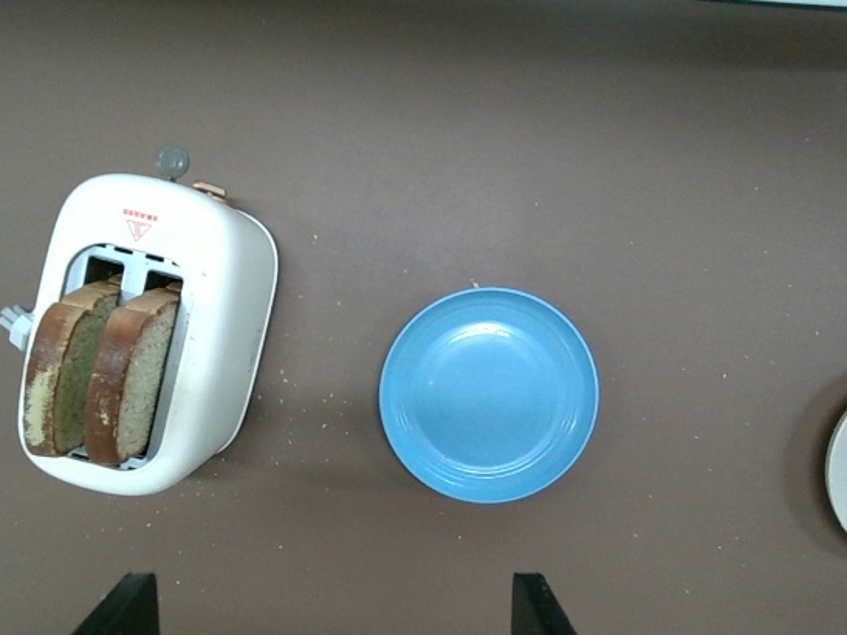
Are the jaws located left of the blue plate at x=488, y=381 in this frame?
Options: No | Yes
Yes
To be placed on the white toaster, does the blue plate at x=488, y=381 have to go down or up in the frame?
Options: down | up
up
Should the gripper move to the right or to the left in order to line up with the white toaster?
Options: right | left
left
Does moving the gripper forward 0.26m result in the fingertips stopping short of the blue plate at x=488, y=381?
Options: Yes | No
Yes
